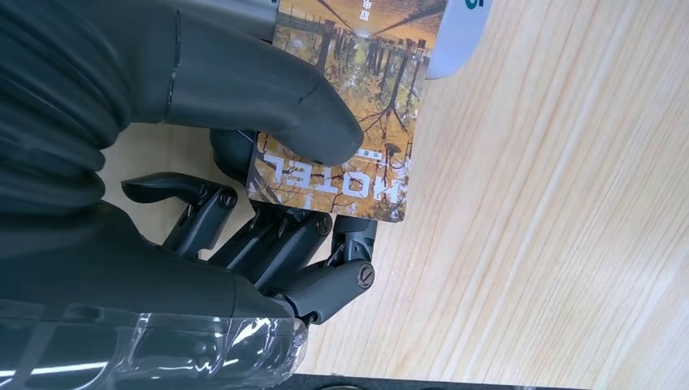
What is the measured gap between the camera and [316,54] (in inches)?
4.54

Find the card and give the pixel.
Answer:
(357, 106)
